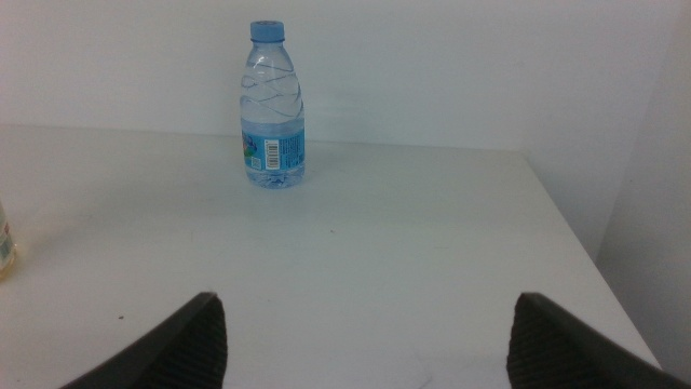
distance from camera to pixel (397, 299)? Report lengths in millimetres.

I'd say 373 millimetres.

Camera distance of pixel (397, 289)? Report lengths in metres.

0.385 metres or so.

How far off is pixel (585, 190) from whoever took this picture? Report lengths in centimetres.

Estimated at 67.8 centimetres.

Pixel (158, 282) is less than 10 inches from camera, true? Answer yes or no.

no

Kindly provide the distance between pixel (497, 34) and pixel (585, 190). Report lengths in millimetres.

Estimated: 257 millimetres.

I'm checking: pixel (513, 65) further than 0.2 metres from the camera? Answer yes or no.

yes

